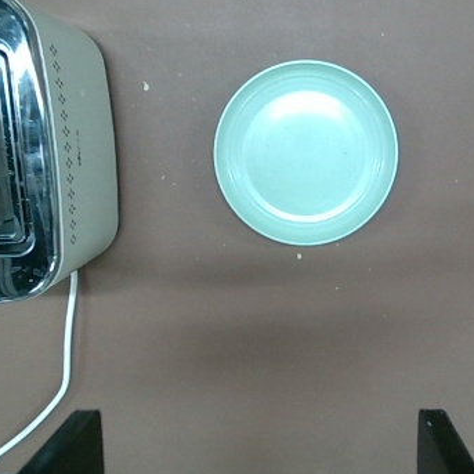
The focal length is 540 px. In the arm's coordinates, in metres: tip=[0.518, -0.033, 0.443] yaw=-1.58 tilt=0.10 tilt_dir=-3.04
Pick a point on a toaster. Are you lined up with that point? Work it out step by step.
Toaster: at (17, 80)
Going straight down, the gripper lands at: (282, 202)
Gap right in the image ≈ -0.195 m
Gap up in the image ≈ 0.125 m
Image right, in the arm's axes = (cos(yaw), sin(yaw)) = (cos(-1.58), sin(-1.58)) = (-0.009, -1.000)
Image up, in the arm's axes = (-sin(yaw), cos(yaw)) = (1.000, -0.009)
Move = gap right · image right + gap up · image up = -0.195 · (-0.009, -1.000) + 0.125 · (1.000, -0.009) = (0.127, 0.194) m
Target = tip + move = (0.518, -0.033) + (0.127, 0.194) = (0.645, 0.161) m
Length of the move = √(0.127² + 0.194²) = 0.232 m
Lined up (within 0.02 m)? 0.232 ≥ 0.02, so no
